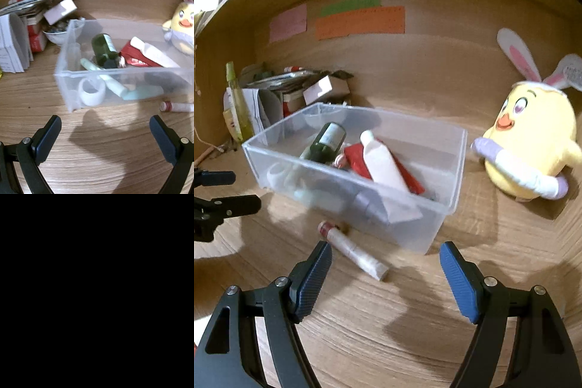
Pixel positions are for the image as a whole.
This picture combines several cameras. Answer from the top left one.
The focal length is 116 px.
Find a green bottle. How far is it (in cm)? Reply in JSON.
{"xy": [104, 50], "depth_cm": 18.7}
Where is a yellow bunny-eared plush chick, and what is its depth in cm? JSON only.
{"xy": [192, 25], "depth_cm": 22.0}
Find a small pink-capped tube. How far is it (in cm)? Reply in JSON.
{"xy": [178, 107], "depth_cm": 16.1}
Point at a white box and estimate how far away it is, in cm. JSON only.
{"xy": [61, 11], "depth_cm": 20.3}
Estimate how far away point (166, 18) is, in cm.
32.4
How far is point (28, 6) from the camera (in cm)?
13.1
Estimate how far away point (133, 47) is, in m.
0.22
